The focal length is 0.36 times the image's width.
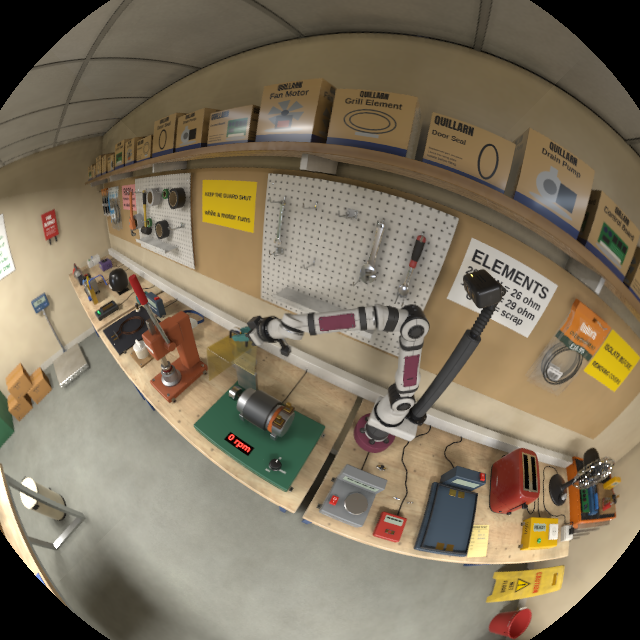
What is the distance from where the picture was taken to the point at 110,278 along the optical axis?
1.218 meters

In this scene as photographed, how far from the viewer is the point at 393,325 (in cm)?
49.3

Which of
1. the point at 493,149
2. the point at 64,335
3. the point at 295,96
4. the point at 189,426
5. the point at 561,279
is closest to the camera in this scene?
the point at 493,149

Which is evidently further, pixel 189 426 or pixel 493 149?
pixel 189 426

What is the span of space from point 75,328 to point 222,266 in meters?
2.633

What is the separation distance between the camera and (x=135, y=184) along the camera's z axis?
1.091 metres

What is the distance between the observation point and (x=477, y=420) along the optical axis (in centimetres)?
85.8

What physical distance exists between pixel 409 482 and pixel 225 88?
1817 mm

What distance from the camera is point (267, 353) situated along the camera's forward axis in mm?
1148

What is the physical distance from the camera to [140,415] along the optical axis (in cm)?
145.5

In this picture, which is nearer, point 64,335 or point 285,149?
point 285,149

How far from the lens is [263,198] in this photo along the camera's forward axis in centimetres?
79.8

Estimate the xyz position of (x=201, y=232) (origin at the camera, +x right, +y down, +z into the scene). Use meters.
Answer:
(-0.621, -0.458, 1.040)

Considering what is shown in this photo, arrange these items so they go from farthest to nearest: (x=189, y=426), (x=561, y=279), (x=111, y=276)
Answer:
(x=111, y=276)
(x=189, y=426)
(x=561, y=279)

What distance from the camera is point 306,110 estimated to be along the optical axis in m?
0.396

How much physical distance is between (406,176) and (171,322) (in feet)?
3.185

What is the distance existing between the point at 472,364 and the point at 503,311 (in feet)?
0.809

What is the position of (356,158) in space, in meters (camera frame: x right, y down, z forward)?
(0.078, -0.346, 0.406)

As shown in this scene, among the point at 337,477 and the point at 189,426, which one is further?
the point at 189,426

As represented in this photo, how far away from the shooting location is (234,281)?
43.23 inches

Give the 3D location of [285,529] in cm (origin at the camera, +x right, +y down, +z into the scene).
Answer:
(-22.7, 137.7, 106.2)

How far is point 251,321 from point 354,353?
1.781ft

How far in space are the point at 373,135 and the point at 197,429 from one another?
3.419ft
